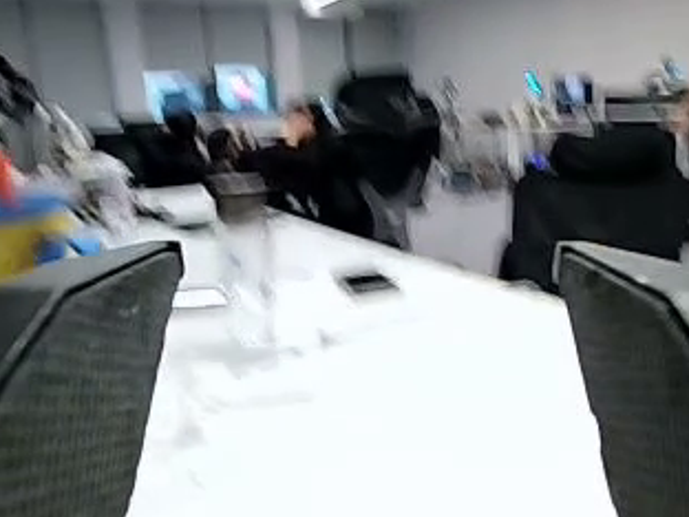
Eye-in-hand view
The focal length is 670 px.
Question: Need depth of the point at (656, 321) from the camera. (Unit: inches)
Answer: Around 2.7 inches

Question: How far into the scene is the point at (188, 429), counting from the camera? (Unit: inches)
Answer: Around 22.8 inches

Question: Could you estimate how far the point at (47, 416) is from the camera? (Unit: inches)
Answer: Around 2.6 inches

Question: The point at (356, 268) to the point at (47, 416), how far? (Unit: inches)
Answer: Around 39.6 inches

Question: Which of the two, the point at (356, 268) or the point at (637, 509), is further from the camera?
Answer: The point at (356, 268)

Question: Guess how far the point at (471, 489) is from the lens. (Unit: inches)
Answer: Around 18.3 inches

